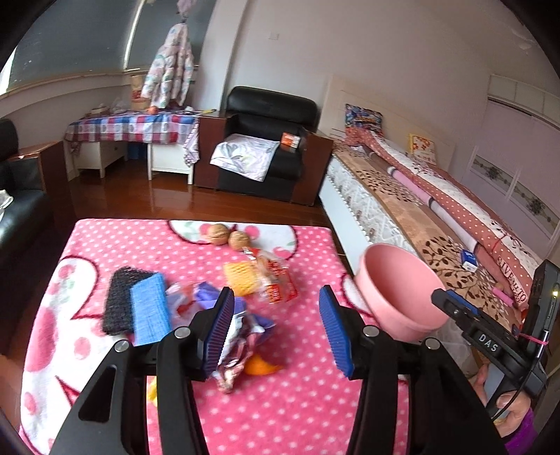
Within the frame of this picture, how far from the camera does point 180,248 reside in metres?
0.33

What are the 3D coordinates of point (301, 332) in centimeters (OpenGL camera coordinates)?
(3.1, -12.6, -26.6)

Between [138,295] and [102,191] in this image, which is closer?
[138,295]

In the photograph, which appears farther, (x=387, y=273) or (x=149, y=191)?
(x=149, y=191)

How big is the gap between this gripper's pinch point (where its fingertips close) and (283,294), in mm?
154

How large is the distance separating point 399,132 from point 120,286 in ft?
7.87

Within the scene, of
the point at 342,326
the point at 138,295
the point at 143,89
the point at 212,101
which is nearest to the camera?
the point at 342,326

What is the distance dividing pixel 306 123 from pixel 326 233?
161.8cm

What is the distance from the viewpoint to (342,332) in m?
0.08

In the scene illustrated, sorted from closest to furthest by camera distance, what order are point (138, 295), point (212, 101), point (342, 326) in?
1. point (342, 326)
2. point (138, 295)
3. point (212, 101)

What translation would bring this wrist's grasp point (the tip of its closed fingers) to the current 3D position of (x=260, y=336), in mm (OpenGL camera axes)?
(-19, -68, -78)

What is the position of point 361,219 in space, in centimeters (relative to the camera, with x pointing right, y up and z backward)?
(39.0, 8.4, -96.4)

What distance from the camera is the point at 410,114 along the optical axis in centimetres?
166.5

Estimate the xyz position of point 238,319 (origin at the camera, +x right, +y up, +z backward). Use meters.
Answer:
(-0.040, -0.082, -0.204)

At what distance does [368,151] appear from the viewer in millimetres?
1453

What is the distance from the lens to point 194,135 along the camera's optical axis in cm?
124.3

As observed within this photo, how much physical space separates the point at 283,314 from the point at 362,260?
17.2cm

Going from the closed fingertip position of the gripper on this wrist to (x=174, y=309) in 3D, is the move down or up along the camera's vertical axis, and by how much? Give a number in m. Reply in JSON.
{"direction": "down", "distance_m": 0.036}

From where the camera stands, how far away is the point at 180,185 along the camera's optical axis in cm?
150.6

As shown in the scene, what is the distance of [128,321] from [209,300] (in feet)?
0.34

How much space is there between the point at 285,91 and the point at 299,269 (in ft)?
6.34

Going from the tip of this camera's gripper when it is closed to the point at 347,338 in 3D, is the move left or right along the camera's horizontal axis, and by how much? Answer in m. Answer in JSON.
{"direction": "right", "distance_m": 0.026}

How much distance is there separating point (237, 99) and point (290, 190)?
95.9 centimetres

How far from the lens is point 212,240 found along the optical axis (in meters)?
0.35

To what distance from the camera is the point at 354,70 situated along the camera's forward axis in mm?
1495

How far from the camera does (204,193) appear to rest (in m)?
1.48

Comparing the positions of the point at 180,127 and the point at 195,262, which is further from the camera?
the point at 180,127
